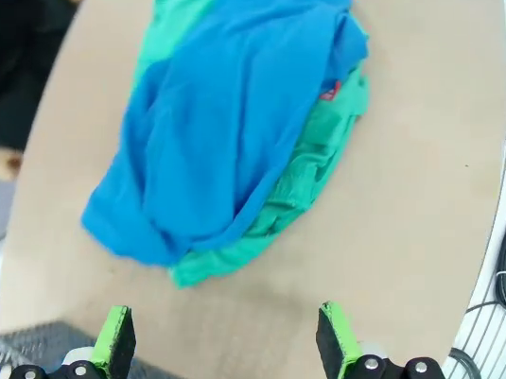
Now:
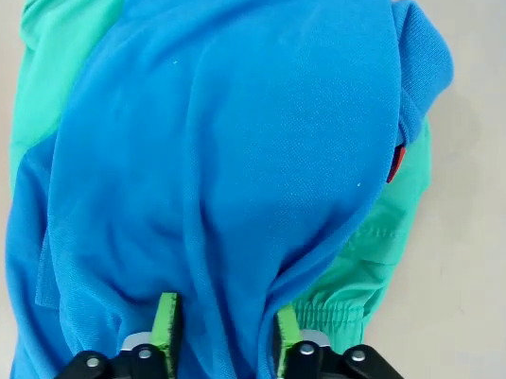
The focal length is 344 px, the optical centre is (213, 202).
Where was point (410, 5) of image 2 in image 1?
[345, 16]
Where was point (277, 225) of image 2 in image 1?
[268, 96]
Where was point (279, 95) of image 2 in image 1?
[279, 50]
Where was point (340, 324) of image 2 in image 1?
[300, 174]
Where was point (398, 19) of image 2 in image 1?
[337, 23]
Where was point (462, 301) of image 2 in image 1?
[389, 201]
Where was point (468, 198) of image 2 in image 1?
[396, 135]
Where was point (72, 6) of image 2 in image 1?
out of view
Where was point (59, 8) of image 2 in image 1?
out of view
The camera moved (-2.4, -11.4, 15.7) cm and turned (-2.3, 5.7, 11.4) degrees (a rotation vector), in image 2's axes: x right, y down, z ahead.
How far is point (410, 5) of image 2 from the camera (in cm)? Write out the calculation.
In image 1: (345, 16)
Lens distortion: too large to triangulate
Depth ≈ 10.7 cm
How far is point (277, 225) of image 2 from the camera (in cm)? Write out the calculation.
In image 1: (268, 96)
Lens distortion: small
Without the rotation = (268, 96) rotated by (2.3, -5.7, -11.4) degrees = (211, 76)
Disparity in y = 76 - 225 = -149 px
Pixels from centre = 76 - 202 = -126 px
Depth = (focal length × move down - pixels from centre × move ahead) / disparity = (344 × (-11.4) - (-126) × 15.7) / (-149) = (-3921.6 - (-1978.2)) / (-149) = -1943.4 / (-149) = 13.0 cm
